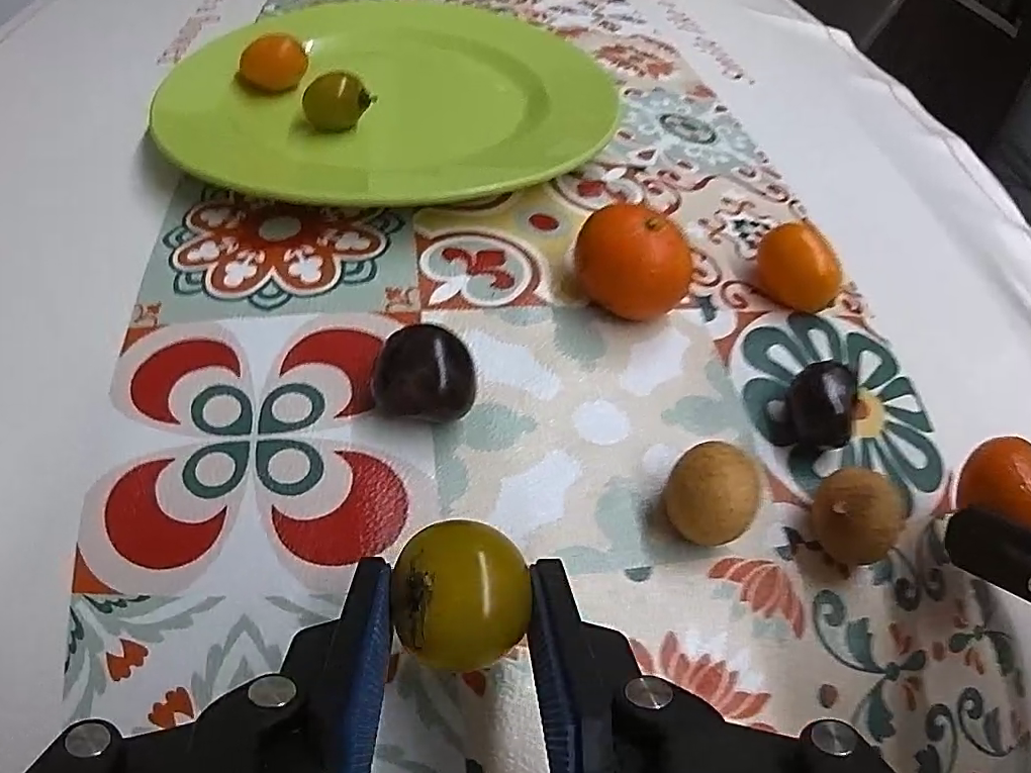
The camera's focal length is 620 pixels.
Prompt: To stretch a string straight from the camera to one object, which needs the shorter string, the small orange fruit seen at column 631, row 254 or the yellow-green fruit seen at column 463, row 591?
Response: the yellow-green fruit

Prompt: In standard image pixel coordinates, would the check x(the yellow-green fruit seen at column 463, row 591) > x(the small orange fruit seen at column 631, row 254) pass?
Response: no

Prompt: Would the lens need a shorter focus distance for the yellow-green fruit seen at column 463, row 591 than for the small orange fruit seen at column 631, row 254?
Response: yes

